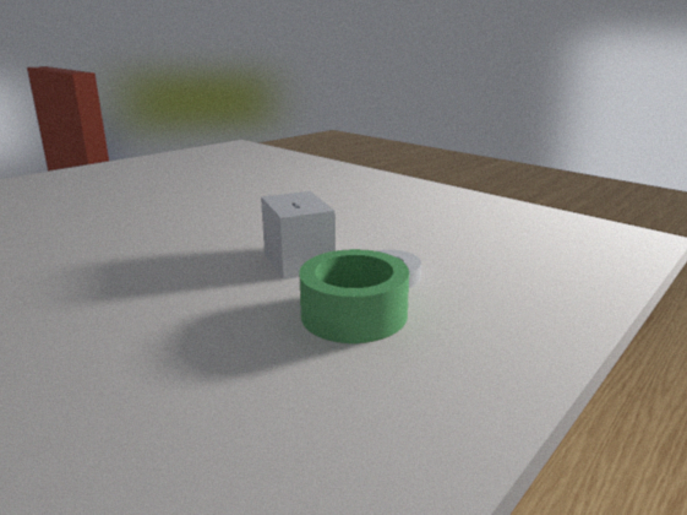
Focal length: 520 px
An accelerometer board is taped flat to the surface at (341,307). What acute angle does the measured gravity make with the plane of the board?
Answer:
0°
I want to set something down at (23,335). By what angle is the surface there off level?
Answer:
0°
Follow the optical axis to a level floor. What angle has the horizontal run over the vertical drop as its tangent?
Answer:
66°
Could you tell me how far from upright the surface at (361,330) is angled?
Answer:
0°
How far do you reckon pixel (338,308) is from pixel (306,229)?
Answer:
0.148 m
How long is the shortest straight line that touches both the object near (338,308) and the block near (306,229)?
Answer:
0.050 m
